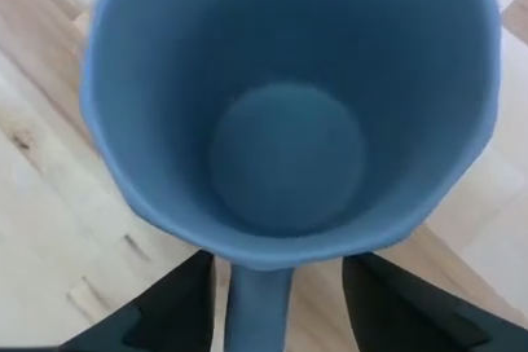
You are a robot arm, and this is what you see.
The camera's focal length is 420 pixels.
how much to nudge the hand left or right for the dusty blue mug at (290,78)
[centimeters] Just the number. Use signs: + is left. -0.8
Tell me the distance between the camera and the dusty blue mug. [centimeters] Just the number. 14.5
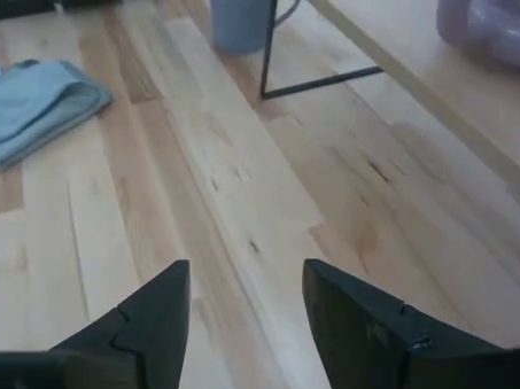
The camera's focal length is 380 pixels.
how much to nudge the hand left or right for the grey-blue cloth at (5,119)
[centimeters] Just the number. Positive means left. 24.1
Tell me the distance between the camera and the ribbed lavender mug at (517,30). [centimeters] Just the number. 20.7
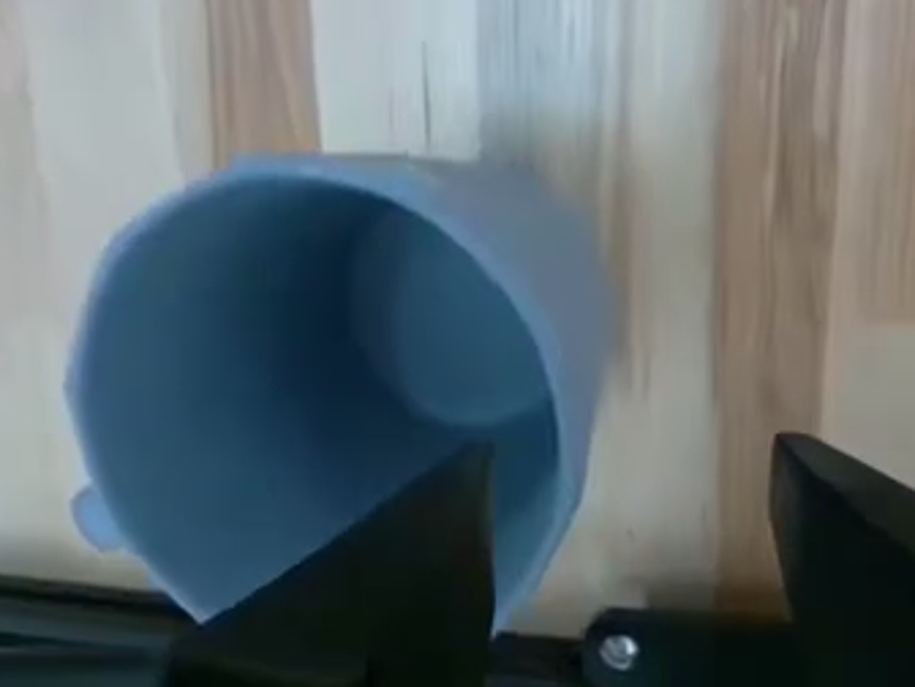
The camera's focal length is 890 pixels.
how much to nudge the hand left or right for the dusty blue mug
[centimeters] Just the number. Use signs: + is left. 6.4
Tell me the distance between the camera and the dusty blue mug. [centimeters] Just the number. 23.9
